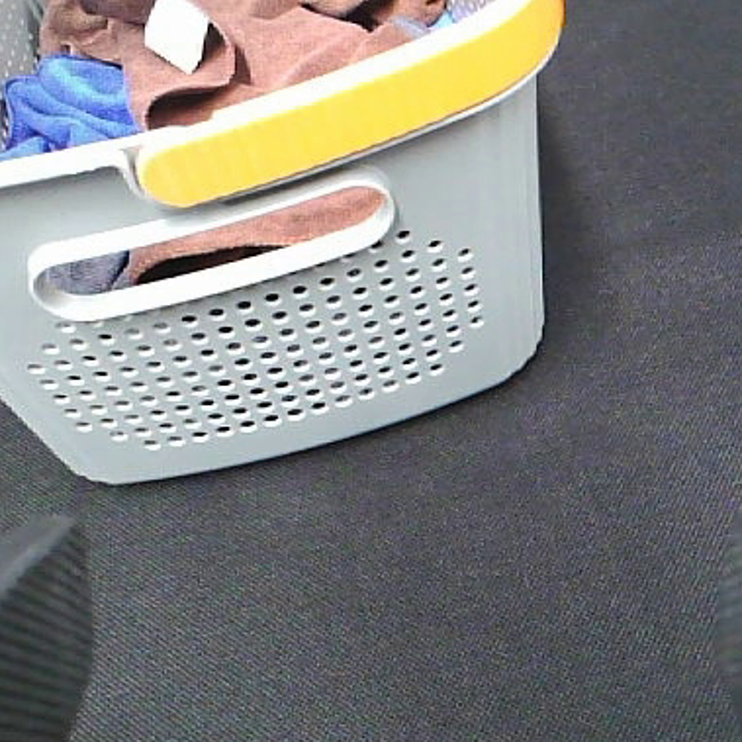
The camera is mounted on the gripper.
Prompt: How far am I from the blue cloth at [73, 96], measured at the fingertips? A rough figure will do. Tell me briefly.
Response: approx 0.43 meters

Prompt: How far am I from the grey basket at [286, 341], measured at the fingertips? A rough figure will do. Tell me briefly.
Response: approx 0.25 meters

